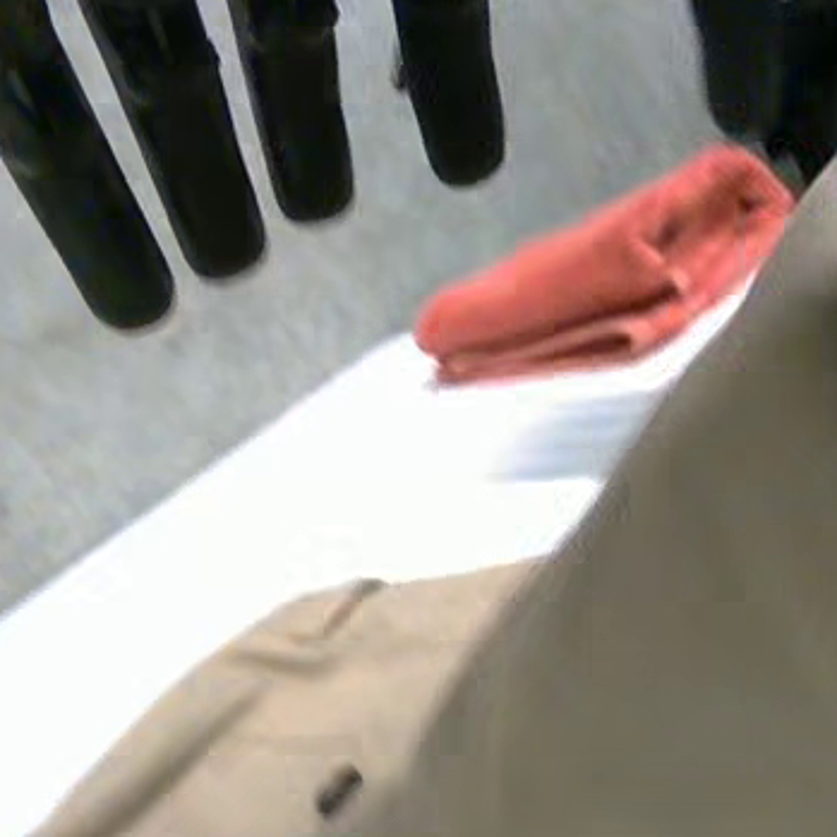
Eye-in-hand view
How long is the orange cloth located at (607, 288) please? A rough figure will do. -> 268mm.
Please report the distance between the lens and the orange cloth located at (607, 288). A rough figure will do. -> 561mm.
